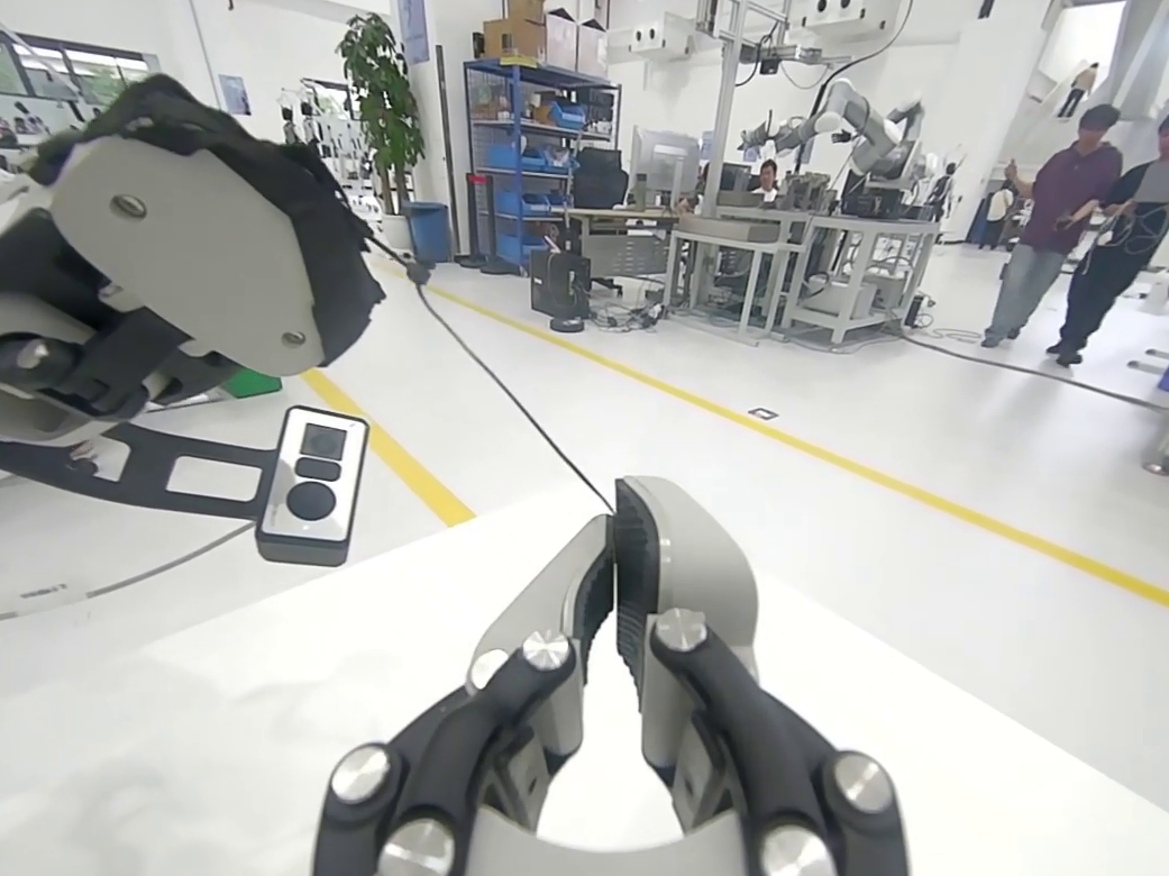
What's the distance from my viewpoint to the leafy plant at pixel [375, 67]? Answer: 4.18 metres
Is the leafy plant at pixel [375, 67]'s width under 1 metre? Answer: yes
